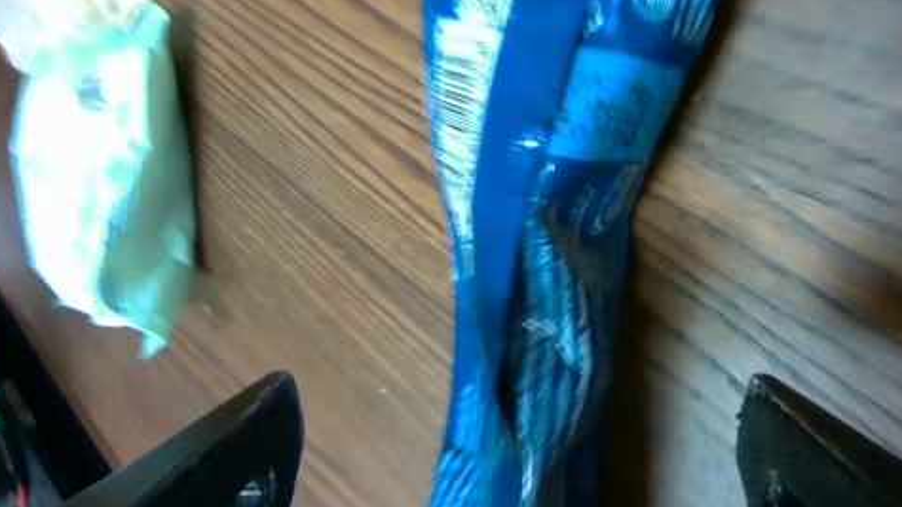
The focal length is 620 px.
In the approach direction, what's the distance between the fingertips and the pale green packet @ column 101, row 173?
~128 mm

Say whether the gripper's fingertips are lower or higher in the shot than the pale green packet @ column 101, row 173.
lower

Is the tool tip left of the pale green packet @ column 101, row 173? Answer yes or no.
no

